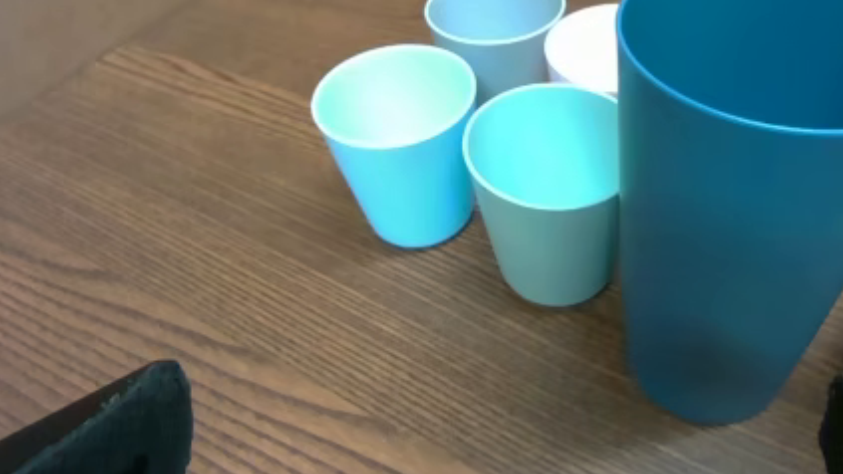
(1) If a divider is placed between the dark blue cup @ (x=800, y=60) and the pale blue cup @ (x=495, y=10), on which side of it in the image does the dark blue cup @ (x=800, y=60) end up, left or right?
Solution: right
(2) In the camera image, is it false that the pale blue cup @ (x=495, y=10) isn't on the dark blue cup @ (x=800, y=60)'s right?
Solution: no
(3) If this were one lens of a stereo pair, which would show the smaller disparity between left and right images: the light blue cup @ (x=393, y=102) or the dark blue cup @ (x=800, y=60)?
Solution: the light blue cup
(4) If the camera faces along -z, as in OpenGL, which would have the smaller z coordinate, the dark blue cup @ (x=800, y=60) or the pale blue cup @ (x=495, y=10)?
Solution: the pale blue cup
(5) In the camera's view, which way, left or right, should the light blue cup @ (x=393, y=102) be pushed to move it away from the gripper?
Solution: left
